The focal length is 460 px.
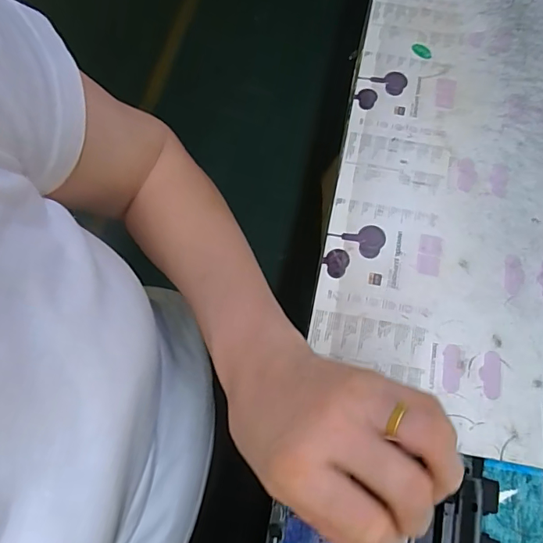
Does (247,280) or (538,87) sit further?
(538,87)

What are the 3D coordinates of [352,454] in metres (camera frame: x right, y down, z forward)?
(0.040, 0.087, 0.216)

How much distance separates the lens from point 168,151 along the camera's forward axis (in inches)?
14.32

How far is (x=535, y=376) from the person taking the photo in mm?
328

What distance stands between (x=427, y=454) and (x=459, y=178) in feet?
0.897

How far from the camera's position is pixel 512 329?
34.3 cm

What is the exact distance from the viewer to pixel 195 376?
0.398 m

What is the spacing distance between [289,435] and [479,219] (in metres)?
0.264

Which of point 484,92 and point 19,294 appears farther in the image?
point 484,92

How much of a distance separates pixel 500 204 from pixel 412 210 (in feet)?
0.262

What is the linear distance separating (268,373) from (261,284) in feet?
0.258

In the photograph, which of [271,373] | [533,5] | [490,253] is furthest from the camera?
[533,5]

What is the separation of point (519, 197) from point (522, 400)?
178 mm

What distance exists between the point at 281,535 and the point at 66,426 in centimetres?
16.1

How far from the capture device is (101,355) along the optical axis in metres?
0.258

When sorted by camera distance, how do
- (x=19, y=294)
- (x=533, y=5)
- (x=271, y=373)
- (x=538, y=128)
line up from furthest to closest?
(x=533, y=5), (x=538, y=128), (x=271, y=373), (x=19, y=294)

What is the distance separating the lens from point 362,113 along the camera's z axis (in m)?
0.433

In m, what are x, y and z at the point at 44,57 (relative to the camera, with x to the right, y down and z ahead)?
(-0.122, -0.118, 0.269)

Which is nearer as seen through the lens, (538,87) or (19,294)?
(19,294)

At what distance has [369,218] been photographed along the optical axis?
0.390 metres

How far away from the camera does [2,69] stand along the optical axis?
9.21 inches

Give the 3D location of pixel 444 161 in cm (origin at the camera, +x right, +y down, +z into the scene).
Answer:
(16.2, -10.1, 40.6)

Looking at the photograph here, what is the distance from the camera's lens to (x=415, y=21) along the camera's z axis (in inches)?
18.83
